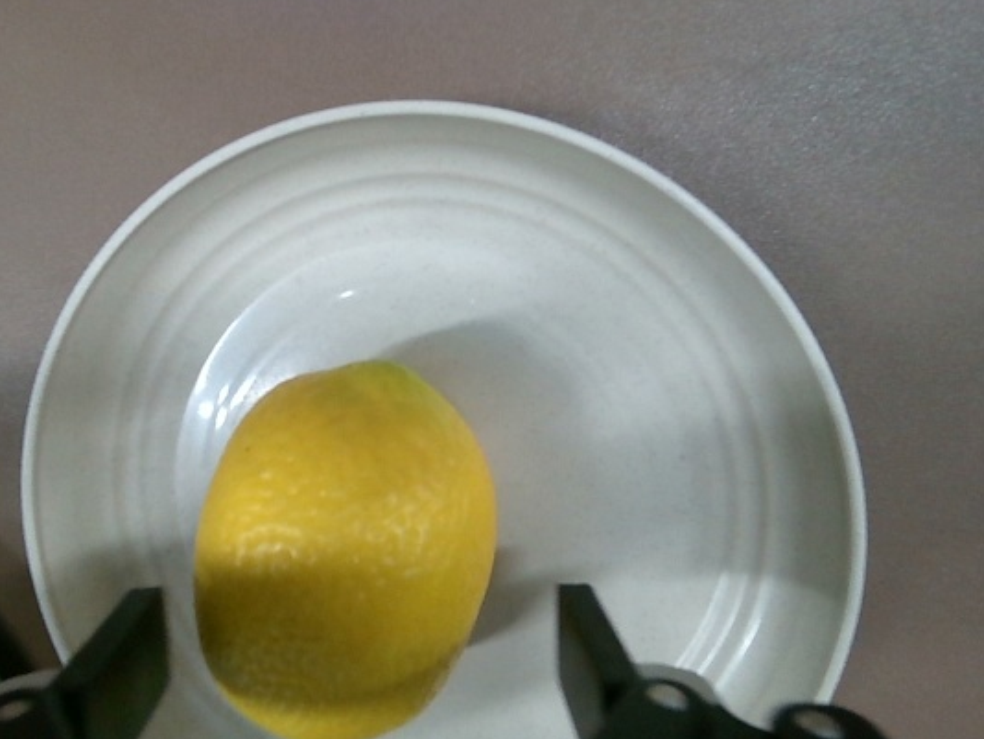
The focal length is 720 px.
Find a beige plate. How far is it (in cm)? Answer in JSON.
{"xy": [645, 375], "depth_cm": 16.7}
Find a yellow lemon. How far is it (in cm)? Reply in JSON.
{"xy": [345, 575], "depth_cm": 12.7}
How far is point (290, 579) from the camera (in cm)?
12.8
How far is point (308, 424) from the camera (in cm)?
13.6
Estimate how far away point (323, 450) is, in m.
0.132
